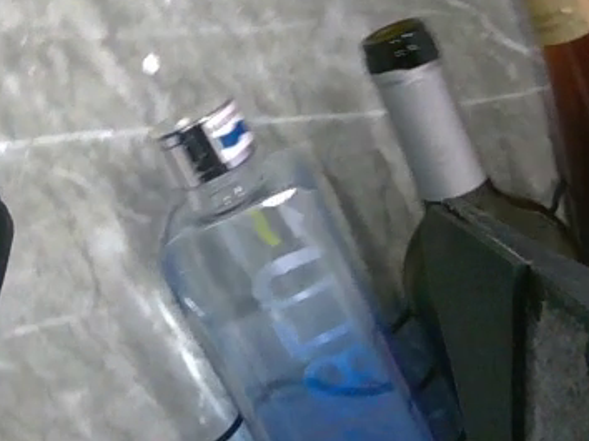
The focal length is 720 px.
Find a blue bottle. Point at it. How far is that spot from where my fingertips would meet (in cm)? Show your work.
Where the fingertips would meet: at (216, 212), depth ≈ 14.9 cm
Blue bottle: at (258, 253), depth ≈ 24.4 cm
Ahead = object depth - fingertip depth = 24.4 - 14.9 = 9.5 cm
Right of the fingertips ≈ 1.1 cm
Down from the fingertips ≈ 2.6 cm
Total distance = sqrt(ahead^2 + right^2 + down^2) = sqrt(9.5^2 + 1.1^2 + 2.6^2) = 9.9 cm
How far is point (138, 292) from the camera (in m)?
0.310
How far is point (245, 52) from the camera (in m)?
0.317
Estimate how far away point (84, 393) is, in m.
0.305
